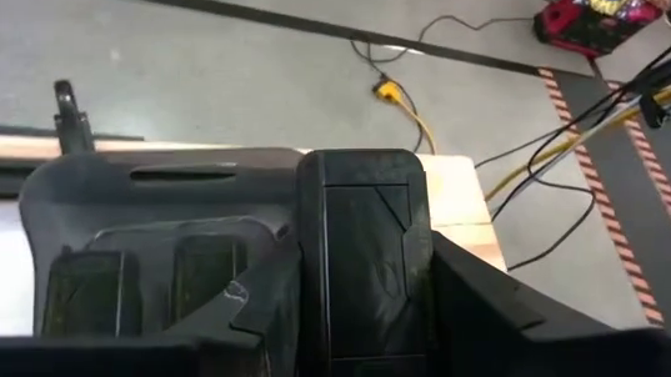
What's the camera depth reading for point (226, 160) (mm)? Approx. 192 mm.
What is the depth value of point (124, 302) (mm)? Approx. 164 mm.
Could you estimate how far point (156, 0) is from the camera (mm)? Approx. 1460 mm.
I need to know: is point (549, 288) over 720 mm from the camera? Yep.
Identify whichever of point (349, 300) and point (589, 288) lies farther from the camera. Point (589, 288).
